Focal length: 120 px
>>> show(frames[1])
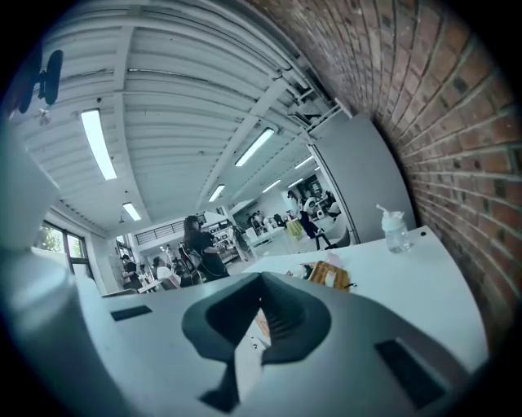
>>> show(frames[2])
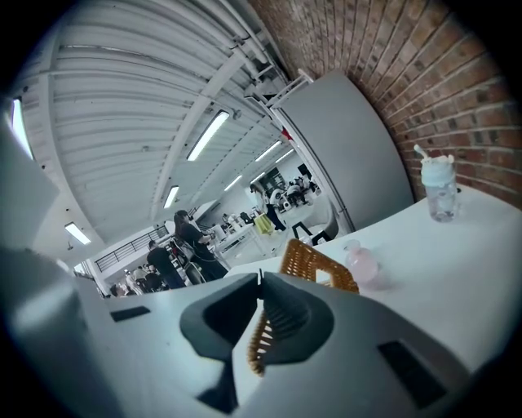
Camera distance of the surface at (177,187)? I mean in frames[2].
About 9 ft
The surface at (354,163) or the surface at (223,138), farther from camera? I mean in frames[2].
The surface at (223,138)
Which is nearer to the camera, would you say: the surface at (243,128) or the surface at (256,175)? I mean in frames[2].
The surface at (243,128)
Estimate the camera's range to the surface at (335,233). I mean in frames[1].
About 4 ft
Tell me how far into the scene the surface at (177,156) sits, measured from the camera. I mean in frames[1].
About 7 ft
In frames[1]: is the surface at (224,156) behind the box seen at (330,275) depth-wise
Yes
